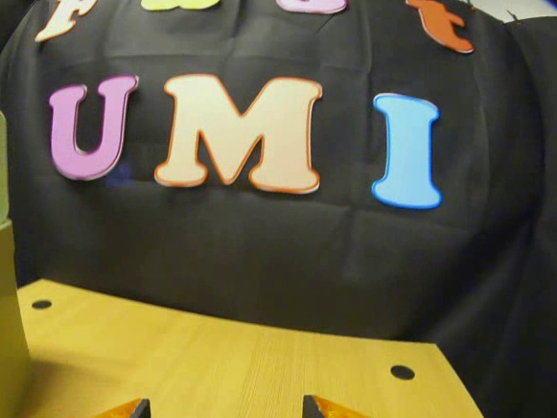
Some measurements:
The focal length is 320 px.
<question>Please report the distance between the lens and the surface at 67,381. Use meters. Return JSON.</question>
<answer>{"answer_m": 0.326}</answer>
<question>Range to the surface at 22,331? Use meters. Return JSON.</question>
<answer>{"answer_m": 0.301}</answer>
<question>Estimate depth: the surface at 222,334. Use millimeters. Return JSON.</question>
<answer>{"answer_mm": 602}</answer>
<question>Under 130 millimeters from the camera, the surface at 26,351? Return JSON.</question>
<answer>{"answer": false}</answer>
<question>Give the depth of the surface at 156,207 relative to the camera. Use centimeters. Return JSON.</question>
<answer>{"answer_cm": 68.2}</answer>
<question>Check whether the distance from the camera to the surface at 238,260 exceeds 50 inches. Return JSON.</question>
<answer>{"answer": false}</answer>
